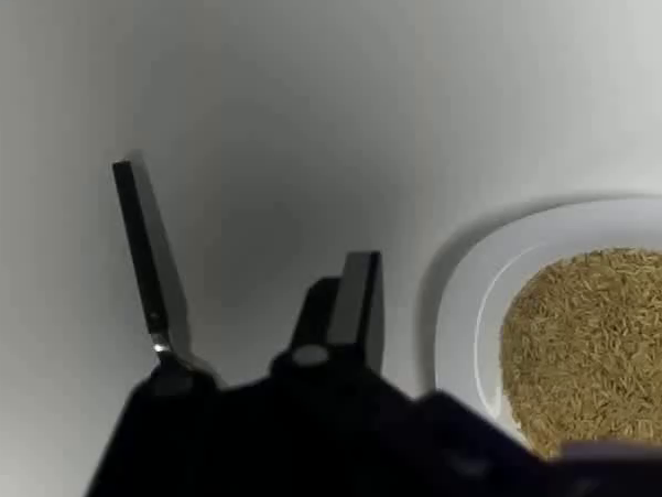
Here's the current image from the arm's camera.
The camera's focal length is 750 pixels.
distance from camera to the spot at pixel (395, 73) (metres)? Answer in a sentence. The spot at pixel (395, 73) is at a depth of 0.435 m.
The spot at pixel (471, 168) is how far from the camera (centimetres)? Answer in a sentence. The distance from the camera to the spot at pixel (471, 168) is 43.7 cm.
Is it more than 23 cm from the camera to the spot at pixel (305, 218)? yes
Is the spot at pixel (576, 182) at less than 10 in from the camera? no
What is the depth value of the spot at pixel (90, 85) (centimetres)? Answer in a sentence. The distance from the camera to the spot at pixel (90, 85) is 49.6 cm.
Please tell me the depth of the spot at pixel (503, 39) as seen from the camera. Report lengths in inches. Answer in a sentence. The spot at pixel (503, 39) lies at roughly 16.2 in from the camera.
